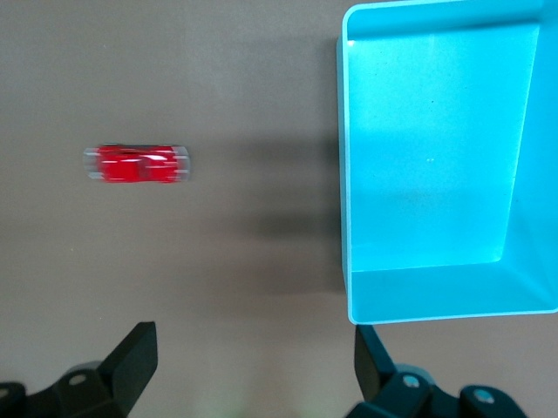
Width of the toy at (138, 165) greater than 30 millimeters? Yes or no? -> Yes.
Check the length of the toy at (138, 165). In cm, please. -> I make the toy at (138, 165) about 13.3 centimeters.
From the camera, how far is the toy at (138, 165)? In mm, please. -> It's 409 millimeters away.
